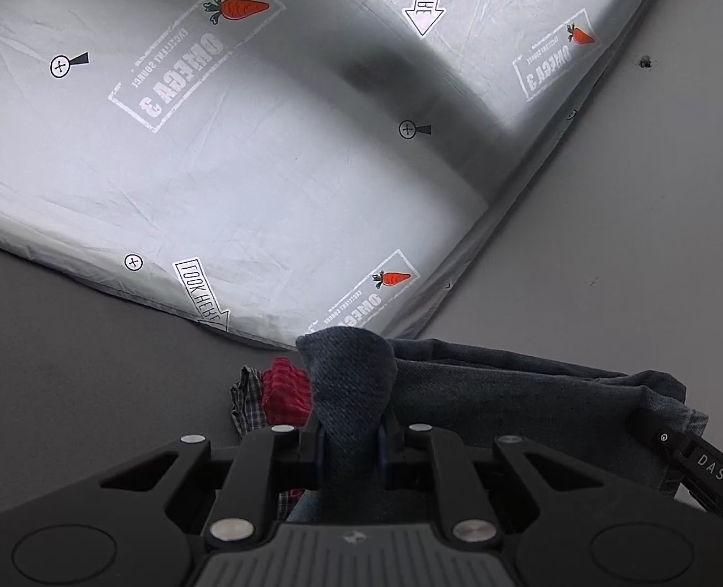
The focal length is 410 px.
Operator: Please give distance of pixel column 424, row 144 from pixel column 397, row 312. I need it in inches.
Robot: 12.8
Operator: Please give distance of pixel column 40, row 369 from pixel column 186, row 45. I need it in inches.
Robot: 16.1
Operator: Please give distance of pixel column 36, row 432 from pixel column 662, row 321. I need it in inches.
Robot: 29.3
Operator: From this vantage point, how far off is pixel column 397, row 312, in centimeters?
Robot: 78.6
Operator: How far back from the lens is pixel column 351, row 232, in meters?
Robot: 0.661
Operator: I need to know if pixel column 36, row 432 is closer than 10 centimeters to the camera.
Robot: no
